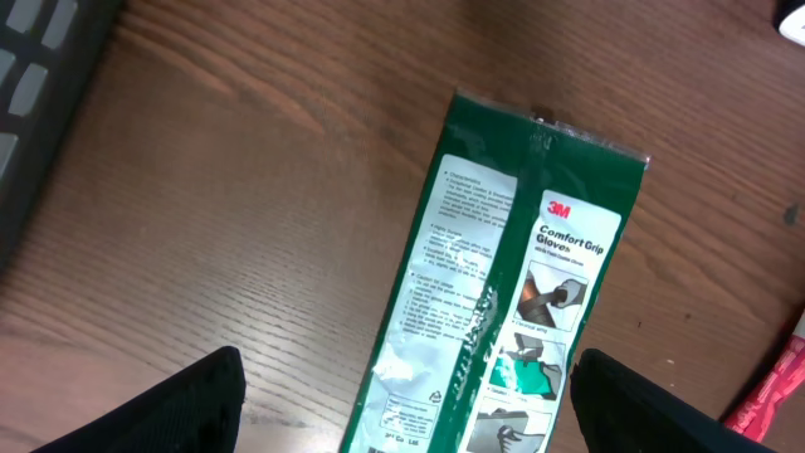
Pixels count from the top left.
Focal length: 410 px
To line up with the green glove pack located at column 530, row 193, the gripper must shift right.
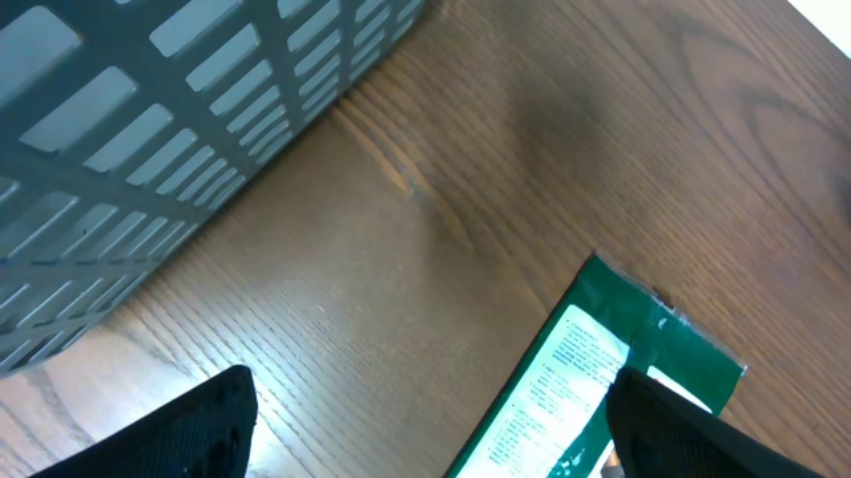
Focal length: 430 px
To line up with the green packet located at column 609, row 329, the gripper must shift right.
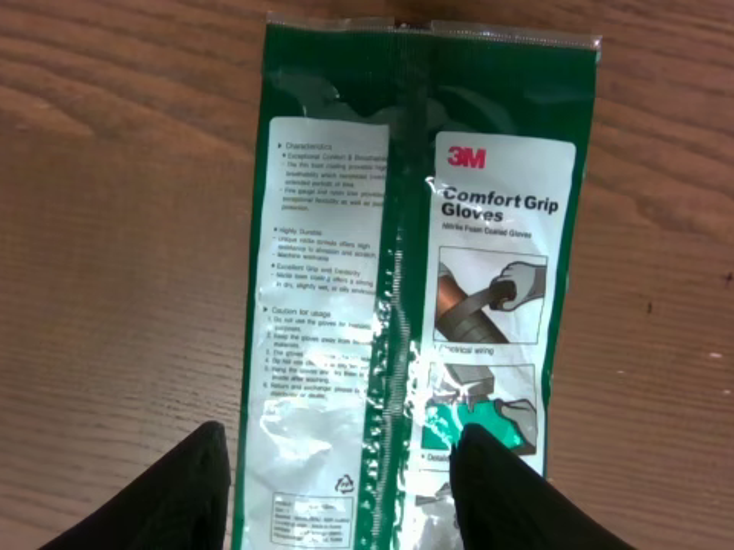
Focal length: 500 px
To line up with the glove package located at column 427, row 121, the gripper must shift right.
